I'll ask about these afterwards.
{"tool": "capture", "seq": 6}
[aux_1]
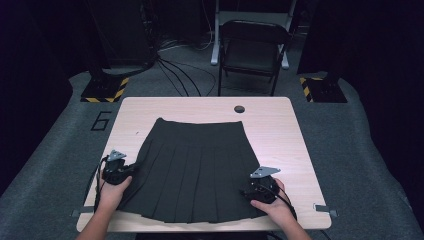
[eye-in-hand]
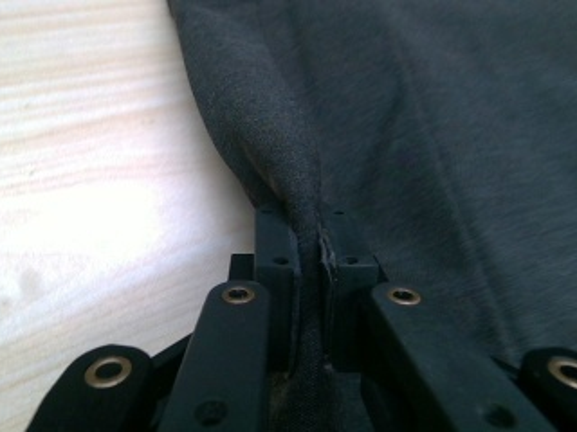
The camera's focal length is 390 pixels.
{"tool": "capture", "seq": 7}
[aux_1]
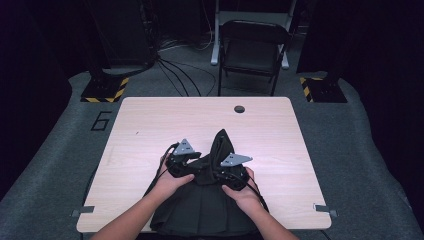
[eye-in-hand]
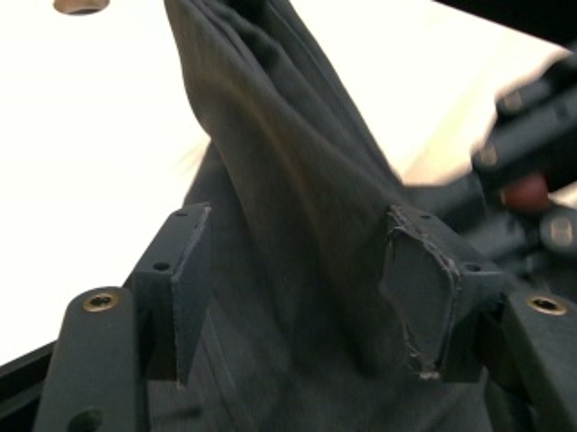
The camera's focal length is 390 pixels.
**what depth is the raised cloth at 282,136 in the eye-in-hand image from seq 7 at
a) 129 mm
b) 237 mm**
a)

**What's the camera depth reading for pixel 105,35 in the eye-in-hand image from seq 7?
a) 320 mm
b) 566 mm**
a)

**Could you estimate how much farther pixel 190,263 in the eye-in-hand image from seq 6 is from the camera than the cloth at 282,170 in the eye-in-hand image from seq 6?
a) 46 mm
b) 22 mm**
b)

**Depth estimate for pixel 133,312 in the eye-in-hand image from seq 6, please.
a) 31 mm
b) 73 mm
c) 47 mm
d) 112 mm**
d)

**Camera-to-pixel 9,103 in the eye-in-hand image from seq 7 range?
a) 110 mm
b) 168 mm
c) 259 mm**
c)

